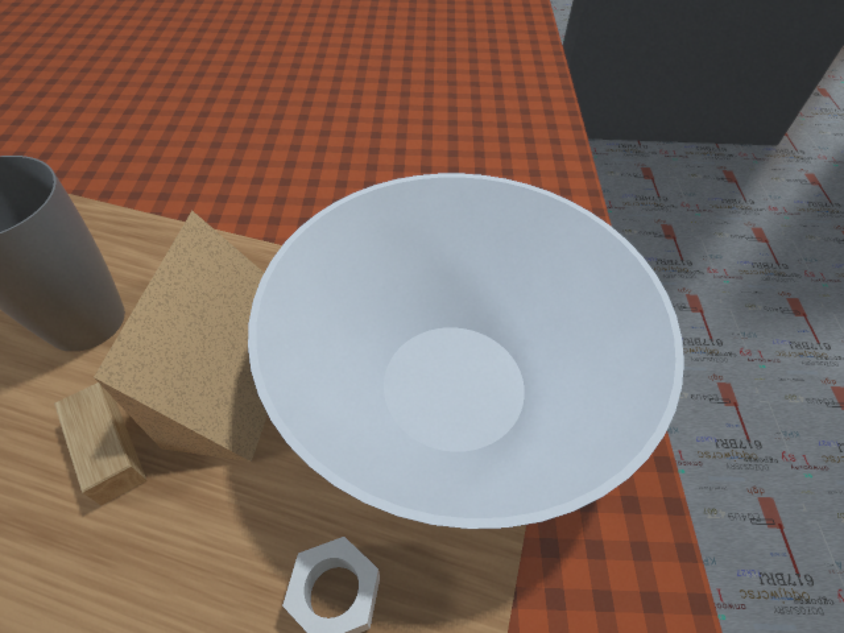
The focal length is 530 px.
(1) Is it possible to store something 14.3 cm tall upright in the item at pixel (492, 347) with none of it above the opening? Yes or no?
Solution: no
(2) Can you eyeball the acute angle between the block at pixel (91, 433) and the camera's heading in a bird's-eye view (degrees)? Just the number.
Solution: 37
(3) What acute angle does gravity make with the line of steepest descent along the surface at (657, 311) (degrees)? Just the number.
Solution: 37
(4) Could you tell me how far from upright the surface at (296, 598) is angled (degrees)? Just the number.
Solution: 90
